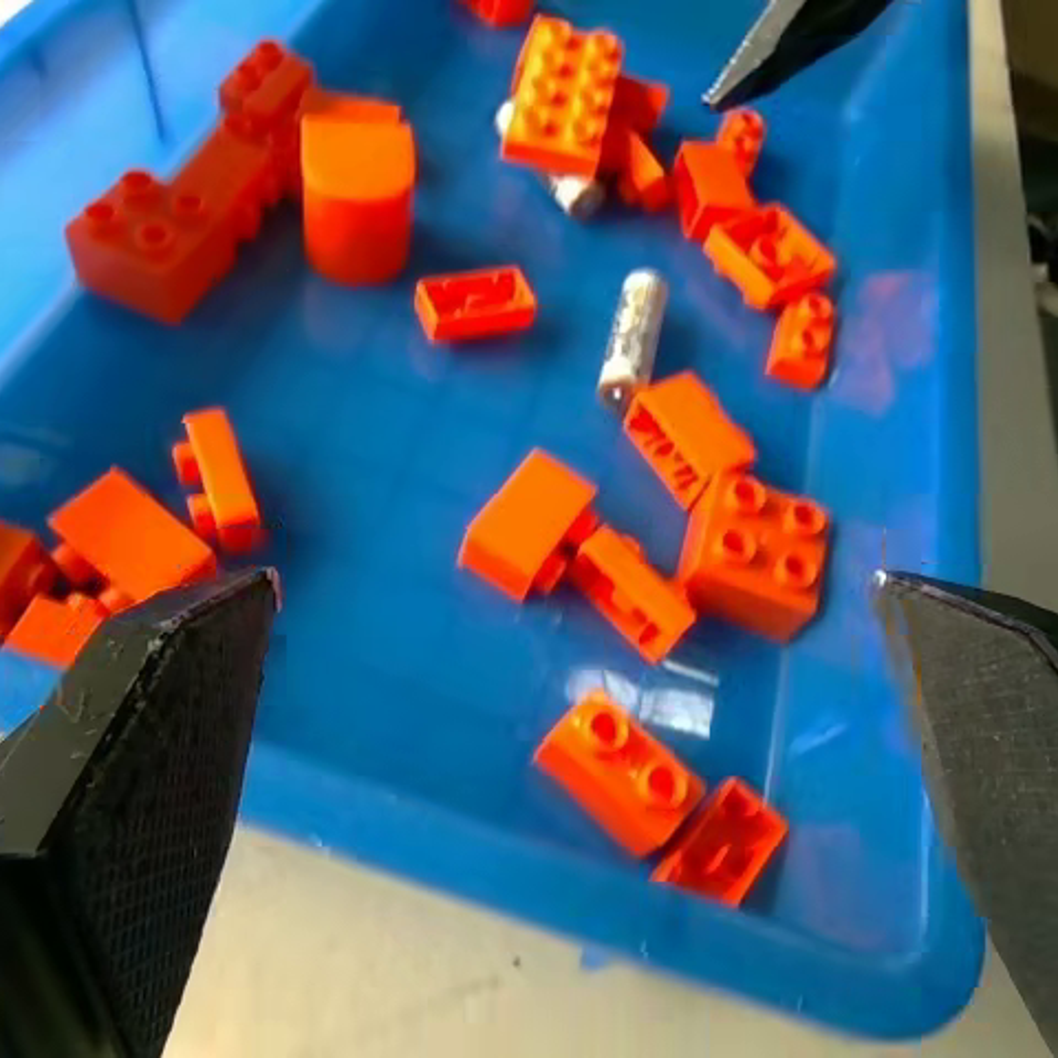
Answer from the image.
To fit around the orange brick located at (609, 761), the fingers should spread 0.8 in.
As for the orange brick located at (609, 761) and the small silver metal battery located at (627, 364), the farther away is the small silver metal battery.
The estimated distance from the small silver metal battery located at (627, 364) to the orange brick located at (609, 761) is 4.1 in.
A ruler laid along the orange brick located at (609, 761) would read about 1.1 in.
